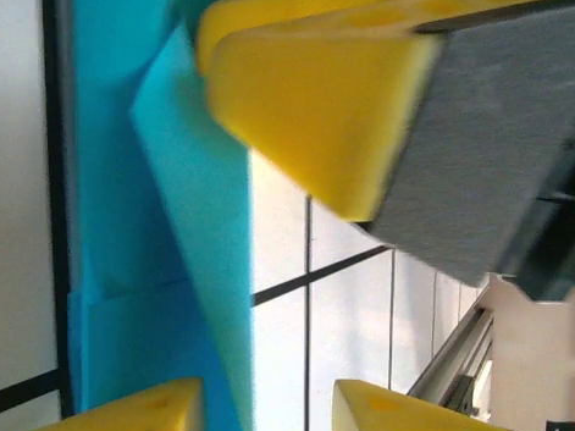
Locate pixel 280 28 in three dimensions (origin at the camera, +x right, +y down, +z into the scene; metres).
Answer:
(-0.001, -0.033, 0.085)

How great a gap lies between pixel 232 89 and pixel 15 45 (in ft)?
0.123

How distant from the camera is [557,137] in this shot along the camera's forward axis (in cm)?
8.8

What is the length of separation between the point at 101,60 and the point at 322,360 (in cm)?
14.3

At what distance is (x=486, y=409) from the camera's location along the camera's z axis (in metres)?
0.647

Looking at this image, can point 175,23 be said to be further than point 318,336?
No

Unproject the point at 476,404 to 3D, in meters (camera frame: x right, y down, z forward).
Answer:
(0.210, 0.211, 0.541)

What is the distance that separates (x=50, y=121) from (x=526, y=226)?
0.319 ft

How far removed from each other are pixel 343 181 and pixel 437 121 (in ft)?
0.058

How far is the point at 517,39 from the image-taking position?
0.246 ft

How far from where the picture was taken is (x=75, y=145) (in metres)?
0.089

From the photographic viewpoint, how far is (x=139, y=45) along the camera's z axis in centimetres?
9.2

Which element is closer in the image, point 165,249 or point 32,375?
point 32,375

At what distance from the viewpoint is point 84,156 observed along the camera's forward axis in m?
0.088

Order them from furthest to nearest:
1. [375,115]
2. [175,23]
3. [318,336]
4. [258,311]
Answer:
[318,336] → [258,311] → [175,23] → [375,115]

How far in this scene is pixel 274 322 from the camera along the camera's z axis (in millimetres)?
157

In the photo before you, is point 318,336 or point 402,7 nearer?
point 402,7

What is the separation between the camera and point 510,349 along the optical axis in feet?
2.185

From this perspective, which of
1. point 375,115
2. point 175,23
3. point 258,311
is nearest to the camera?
point 375,115

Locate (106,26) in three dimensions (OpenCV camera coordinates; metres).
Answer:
(-0.033, -0.035, 0.088)

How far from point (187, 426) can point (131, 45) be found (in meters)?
0.070

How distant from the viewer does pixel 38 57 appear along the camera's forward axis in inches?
3.23

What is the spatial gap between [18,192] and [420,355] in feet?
0.983
